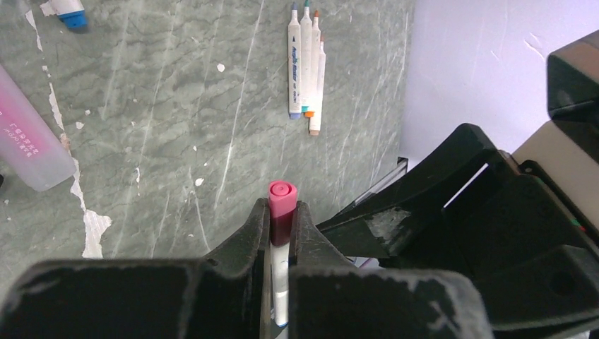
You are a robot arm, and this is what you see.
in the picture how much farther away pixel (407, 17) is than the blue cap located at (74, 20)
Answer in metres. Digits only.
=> 0.393
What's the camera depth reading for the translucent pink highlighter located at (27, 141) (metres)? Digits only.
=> 0.146
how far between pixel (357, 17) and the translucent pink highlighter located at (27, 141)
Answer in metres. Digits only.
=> 0.386
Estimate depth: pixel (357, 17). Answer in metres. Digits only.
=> 0.406
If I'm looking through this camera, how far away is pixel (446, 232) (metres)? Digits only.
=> 0.169
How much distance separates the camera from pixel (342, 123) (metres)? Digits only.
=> 0.435
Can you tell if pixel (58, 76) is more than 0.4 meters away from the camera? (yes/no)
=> No
